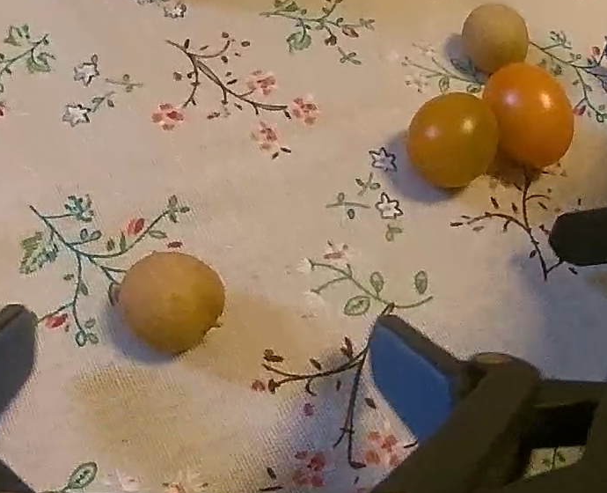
Prompt: Tell me the distance from the viewpoint to the spot at pixel <362, 417>. I need it in inches. Spell it out.
Response: seven inches

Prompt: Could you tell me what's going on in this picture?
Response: Parts of a dark gripper reach over a flower-patterned cloth on which four small round fruits lie, three clustered together and one apart.

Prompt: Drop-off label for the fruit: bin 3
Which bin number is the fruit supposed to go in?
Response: The fruit should go in bin 3.

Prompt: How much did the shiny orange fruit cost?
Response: Can't tell from the photo.

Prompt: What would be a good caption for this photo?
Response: Round fruits on floral fabric

